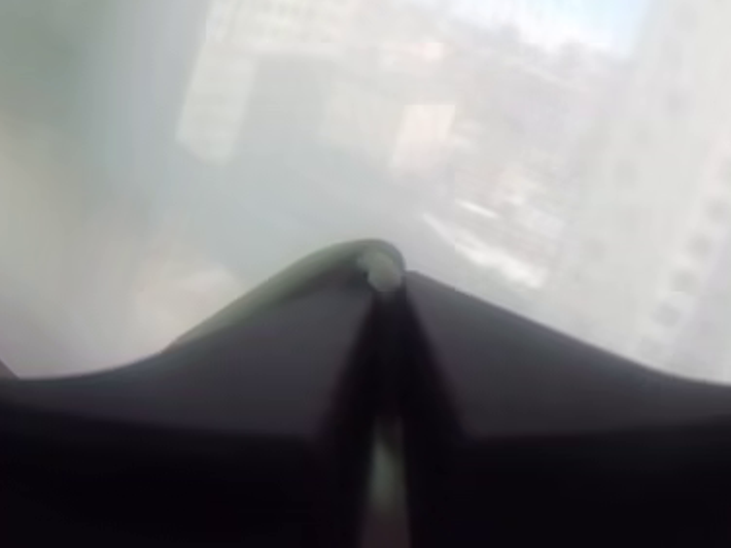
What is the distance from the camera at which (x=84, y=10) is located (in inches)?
29.94

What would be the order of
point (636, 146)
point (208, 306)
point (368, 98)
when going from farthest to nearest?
point (208, 306) > point (368, 98) > point (636, 146)

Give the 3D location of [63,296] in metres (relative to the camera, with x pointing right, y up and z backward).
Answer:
(-0.428, -0.050, -0.890)

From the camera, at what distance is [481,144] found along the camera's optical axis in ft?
1.95

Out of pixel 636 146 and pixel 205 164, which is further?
pixel 205 164

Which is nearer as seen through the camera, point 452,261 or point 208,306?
point 452,261

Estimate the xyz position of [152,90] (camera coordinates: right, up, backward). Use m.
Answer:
(-0.254, 0.208, -0.741)

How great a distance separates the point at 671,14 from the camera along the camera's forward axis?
490 mm

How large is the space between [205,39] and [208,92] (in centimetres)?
5.9

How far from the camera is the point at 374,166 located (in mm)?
645

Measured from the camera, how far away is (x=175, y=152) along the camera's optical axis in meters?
0.74

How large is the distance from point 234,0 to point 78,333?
0.52 meters

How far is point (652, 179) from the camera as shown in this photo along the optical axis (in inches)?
21.12

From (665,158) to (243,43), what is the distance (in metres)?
0.44

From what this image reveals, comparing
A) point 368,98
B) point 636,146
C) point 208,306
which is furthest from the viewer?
point 208,306

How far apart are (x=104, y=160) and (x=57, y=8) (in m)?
0.22

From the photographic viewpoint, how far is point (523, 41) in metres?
0.55

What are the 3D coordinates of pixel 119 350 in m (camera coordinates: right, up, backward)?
(-0.328, -0.115, -0.859)

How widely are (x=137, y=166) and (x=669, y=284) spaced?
23.89 inches

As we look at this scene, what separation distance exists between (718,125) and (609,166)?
103 millimetres

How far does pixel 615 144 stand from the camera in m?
0.54

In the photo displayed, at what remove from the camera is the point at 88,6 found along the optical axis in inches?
29.83

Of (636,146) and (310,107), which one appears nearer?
(636,146)
